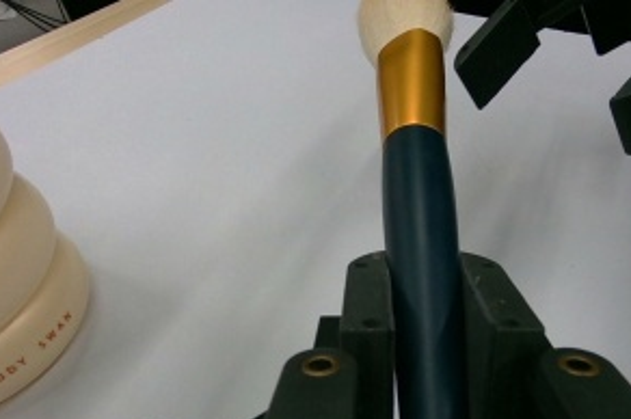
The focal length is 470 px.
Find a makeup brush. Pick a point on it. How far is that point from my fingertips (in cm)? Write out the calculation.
Where the fingertips would meet: at (422, 290), depth ≈ 11.4 cm
Makeup brush: at (407, 26), depth ≈ 13.0 cm
Ahead = object depth − fingertip depth = 13.0 − 11.4 = 1.6 cm
Right of the fingertips ≈ -0.3 cm
Down from the fingertips ≈ -7.2 cm
Distance = √(ahead² + right² + down²) = √(1.6² + (-0.3)² + (-7.2)²) = 7.4 cm
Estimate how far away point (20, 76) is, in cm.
35.9
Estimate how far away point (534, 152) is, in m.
0.32
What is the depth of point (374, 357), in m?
0.07
